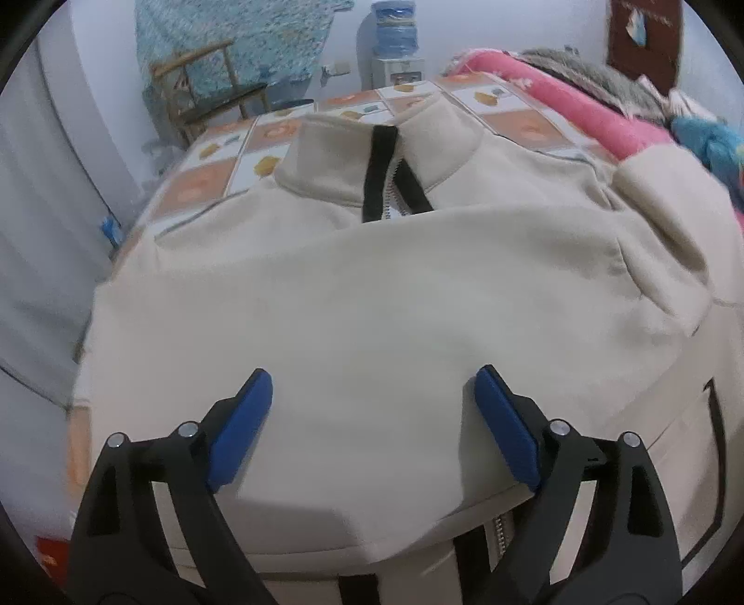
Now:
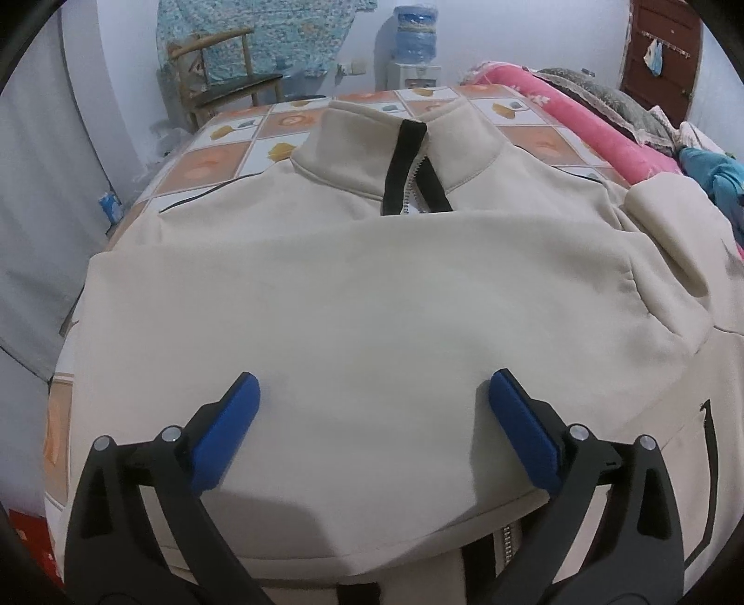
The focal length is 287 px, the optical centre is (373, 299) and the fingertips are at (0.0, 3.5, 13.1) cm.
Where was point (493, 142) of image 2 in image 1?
[471, 136]
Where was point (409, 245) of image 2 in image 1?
[390, 250]
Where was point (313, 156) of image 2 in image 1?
[294, 170]
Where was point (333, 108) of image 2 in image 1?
[308, 120]
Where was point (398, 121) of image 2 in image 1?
[370, 127]
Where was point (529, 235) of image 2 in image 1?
[512, 226]
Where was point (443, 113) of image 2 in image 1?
[416, 112]
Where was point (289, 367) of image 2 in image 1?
[287, 374]
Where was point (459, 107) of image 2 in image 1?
[432, 104]
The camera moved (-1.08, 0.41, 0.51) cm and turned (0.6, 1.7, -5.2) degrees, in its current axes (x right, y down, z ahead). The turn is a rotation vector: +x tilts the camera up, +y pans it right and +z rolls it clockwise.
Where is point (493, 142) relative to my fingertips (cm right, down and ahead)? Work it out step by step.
Same point in image 1: (471, 136)
Lens distortion: too large to triangulate
Depth by eye: about 19.2 cm
Right of the camera: about 9.6 cm
Down from the camera: about -12.6 cm
Offset = (right, down, depth) - fingertips = (9.6, -12.6, 19.2) - (0.0, 3.5, 13.1) = (9.6, -16.1, 6.1) cm
Between the fingers? no
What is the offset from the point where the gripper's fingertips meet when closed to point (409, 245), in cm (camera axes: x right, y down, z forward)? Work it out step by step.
Same point in image 1: (390, 250)
Lens distortion: small
With the camera's turn undone = (390, 250) rotated by (-0.6, -1.7, 5.2) degrees = (386, 255)
Disparity in x = 386 - 409 = -23 px
Pixels from centre = 386 - 373 = 13 px
Depth = (focal length * move right - pixels from centre * move ahead) / disparity = (287 * (-1.08) - 13 * 0.51) / (-23) = (-309.96 - 6.63) / (-23) = -316.59 / (-23) = 13.8 cm
Right of the camera = (x - centre x) * depth / focal length = (409 - 373) * 13.8 / 287 = 1.7 cm
Down from the camera = (y - centre y) * depth / focal length = (245 - 299) * 13.8 / 287 = -2.6 cm
Offset = (right, down, depth) - fingertips = (1.7, -2.6, 13.8) - (0.0, 3.5, 13.1) = (1.7, -6.1, 0.7) cm
Between the fingers? no
